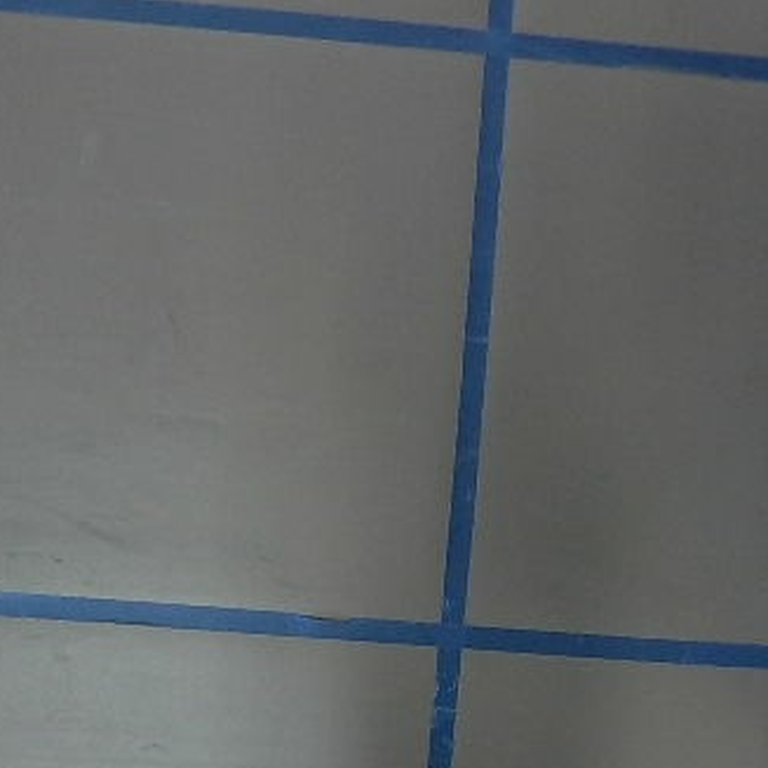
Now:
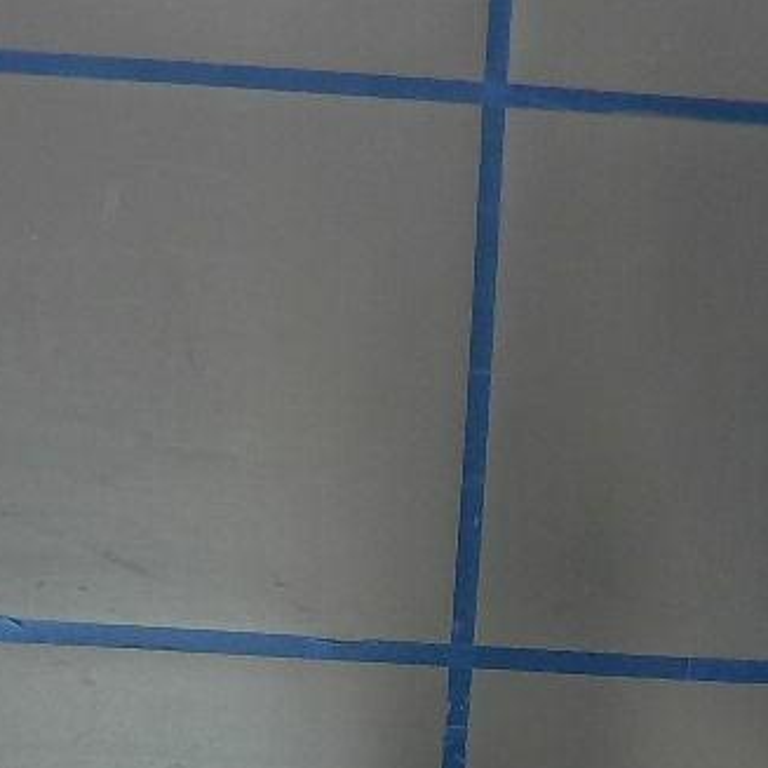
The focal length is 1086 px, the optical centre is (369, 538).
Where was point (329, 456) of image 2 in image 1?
[317, 426]
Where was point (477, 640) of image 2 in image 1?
[468, 619]
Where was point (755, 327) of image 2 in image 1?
[764, 298]
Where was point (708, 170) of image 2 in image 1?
[720, 130]
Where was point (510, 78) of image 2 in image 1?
[515, 27]
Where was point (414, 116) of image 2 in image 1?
[412, 65]
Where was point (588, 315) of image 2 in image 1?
[591, 282]
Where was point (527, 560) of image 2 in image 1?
[521, 537]
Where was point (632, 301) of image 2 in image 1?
[638, 268]
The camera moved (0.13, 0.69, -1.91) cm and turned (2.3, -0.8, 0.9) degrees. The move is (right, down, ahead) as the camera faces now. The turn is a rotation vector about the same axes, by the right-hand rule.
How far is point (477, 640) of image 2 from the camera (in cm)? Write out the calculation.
Same point in image 1: (468, 619)
Lens distortion: small
Without the rotation = (468, 619) rotated by (-2.3, 0.8, -0.9) degrees = (485, 661)
Parallax in y = 661 − 640 = 21 px
Pixels from centre = 661 − 538 = 123 px
Depth = (focal length × move down − pixels from centre × move ahead) / parallax = (1086 × 0.69 − 123 × (-1.91)) / 21 = (749.34 − (-234.93)) / 21 = 984.27 / 21 = 46.9 cm
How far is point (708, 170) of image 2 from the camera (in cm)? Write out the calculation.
Same point in image 1: (720, 130)
Lens distortion: small
Without the rotation = (720, 130) rotated by (-2.3, 0.8, -0.9) degrees = (726, 172)
Parallax in x = 726 − 708 = 18 px
Pixels from centre = 726 − 369 = 357 px
Depth = (focal length × move right − pixels from centre × move ahead) / parallax = (1086 × 0.13 − 357 × (-1.91)) / 18 = (141.18 − (-681.87)) / 18 = 823.05 / 18 = 45.7 cm
